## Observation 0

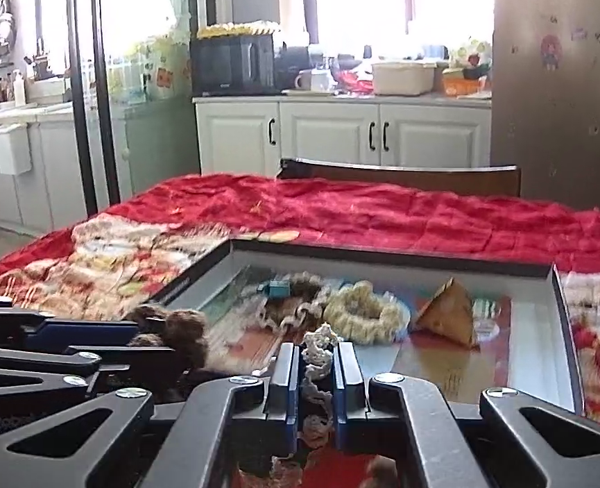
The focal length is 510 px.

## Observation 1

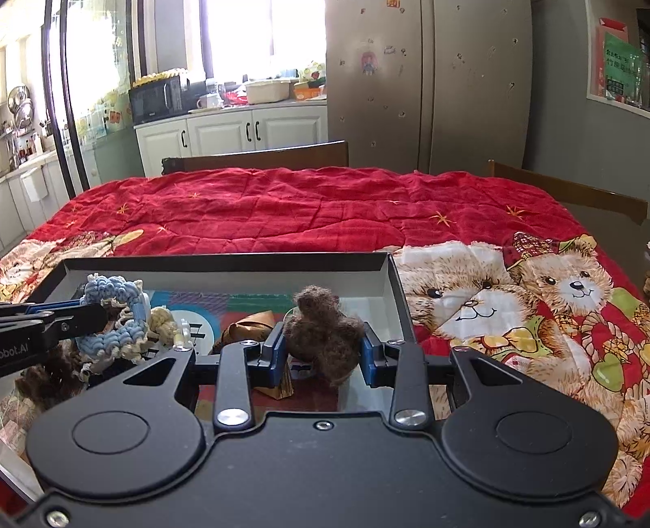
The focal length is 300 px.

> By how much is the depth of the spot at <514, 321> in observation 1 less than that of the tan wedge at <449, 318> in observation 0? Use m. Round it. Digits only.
0.2
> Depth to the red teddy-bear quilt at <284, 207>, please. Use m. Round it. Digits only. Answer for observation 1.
0.4
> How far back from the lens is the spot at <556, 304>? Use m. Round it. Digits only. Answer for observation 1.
0.2
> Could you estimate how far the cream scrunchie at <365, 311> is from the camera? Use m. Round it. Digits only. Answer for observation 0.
0.4
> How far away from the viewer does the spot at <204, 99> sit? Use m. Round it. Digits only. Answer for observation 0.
2.3
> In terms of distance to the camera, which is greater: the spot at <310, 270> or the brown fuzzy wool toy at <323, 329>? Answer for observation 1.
spot at <310, 270>
